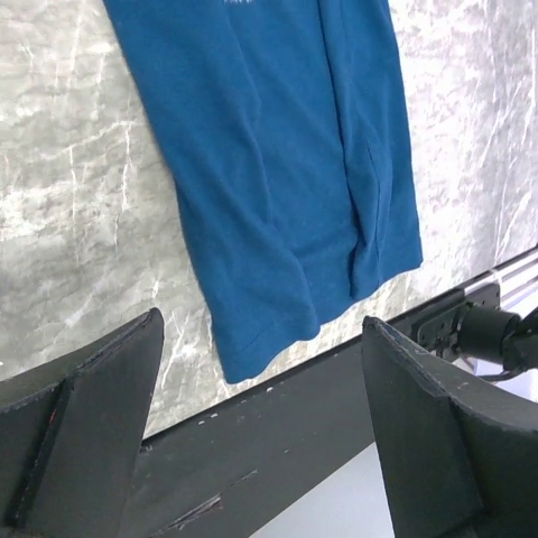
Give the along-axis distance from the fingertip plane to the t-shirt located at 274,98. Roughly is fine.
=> Roughly 9 in
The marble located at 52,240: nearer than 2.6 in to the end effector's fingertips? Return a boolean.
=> False
